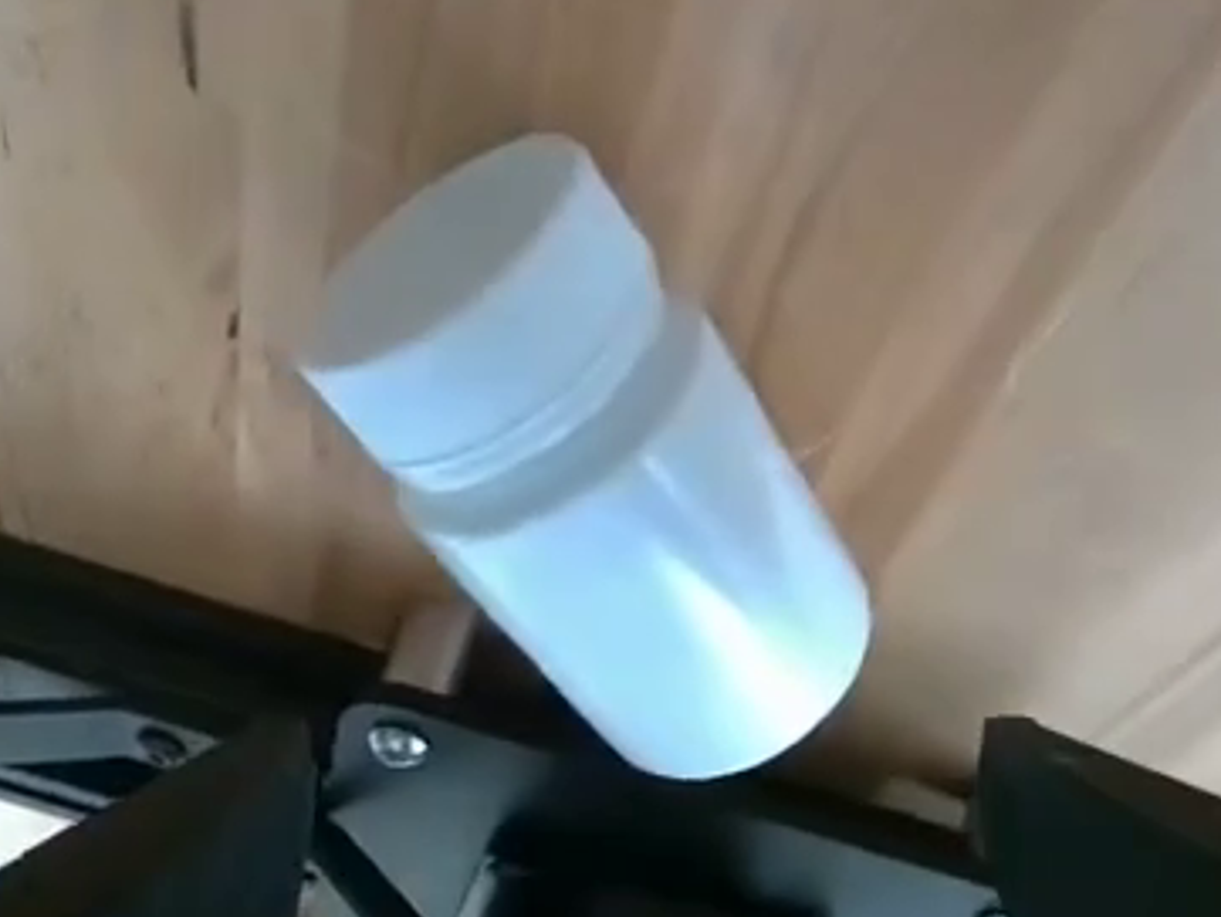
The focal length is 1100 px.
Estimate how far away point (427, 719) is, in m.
0.173
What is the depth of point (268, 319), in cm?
15.4
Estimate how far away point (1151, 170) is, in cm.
11.5
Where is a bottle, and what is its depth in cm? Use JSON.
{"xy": [542, 394], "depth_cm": 10.3}
